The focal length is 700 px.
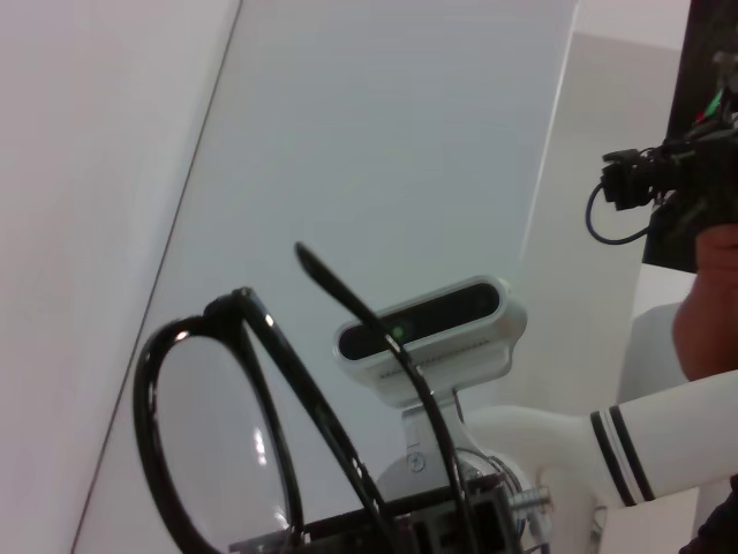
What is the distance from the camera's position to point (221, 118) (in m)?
0.841

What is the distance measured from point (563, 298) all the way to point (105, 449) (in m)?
1.422

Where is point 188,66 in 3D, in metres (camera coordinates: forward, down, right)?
(0.778, -0.236, -0.190)

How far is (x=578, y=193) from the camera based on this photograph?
6.499 ft

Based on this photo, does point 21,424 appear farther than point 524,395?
No

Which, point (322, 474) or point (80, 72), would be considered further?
point (322, 474)

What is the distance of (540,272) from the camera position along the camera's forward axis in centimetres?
194.0

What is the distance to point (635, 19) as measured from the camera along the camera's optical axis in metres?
2.001

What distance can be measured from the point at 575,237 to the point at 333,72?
1.289m

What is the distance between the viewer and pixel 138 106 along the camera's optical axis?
27.50 inches

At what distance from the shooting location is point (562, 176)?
198.7 centimetres

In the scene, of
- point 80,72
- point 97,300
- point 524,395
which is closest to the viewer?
point 80,72

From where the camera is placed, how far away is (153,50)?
70.5 centimetres

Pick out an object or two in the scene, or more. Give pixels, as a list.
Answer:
- glasses (220, 444)

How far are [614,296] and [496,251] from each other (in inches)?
49.53

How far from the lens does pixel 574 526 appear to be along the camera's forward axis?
5.879 feet

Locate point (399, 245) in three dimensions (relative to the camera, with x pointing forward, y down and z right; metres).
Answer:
(0.793, -0.040, 0.043)

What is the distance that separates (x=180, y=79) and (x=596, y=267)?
145.4 centimetres
